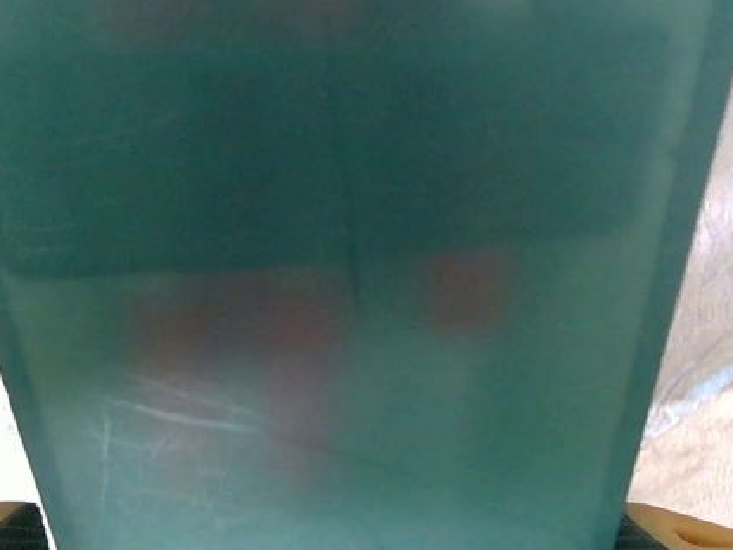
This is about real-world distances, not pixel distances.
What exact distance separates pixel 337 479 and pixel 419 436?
0.011 metres

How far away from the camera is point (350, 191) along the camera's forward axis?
0.064 metres

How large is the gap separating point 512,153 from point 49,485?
0.063 m

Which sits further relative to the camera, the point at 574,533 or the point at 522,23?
the point at 574,533

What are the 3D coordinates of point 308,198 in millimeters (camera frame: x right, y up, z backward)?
(-6, 7, -64)

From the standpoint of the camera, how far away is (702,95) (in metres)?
0.063

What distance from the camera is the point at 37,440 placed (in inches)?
2.87

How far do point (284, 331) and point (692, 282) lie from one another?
0.194 feet

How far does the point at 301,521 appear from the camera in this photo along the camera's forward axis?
3.10 inches

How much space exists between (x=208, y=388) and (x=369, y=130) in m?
0.032

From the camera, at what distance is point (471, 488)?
78 millimetres

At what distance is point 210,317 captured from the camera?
6.8cm

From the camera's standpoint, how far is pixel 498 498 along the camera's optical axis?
0.079m

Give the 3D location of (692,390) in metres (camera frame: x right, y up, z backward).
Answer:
(0.049, -0.017, -0.104)

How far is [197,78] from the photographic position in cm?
5.9

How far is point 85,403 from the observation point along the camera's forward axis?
71mm

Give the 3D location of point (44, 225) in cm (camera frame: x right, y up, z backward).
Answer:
(-3.1, 0.5, -6.3)

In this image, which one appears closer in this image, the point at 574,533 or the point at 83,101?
the point at 83,101

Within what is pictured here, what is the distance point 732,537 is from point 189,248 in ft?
0.233

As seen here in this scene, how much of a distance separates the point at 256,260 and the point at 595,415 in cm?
4.1
